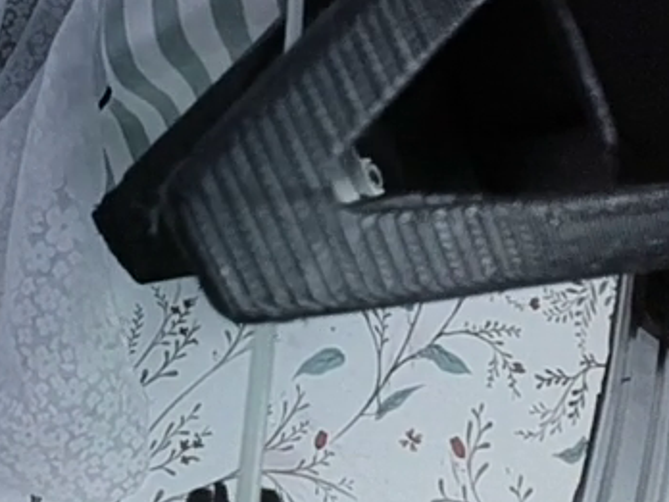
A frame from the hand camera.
Question: Say whether the spot at pixel (514, 372) is located less than 10 centimeters from the camera that shot this. Yes or no?
Answer: No

Question: Kindly provide the distance between the spot at pixel (18, 441) and the spot at pixel (654, 376). Reply in plain English.
Answer: Measured in 3D, the distance from the spot at pixel (18, 441) to the spot at pixel (654, 376) is 35.7 centimeters.

Question: Depth to the spot at pixel (325, 356), please. Reply in plain English.
Answer: Measured from the camera, the spot at pixel (325, 356) is 29.4 centimeters away.

